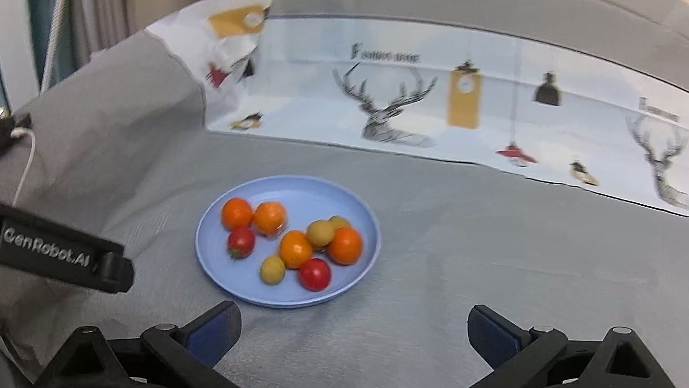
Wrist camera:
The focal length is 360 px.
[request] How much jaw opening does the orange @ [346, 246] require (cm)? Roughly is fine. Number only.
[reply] 3
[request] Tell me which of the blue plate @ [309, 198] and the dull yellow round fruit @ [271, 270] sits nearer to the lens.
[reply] dull yellow round fruit
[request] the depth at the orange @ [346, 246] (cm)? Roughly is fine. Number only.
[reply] 36
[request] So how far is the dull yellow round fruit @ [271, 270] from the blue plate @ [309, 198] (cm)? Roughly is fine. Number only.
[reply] 13
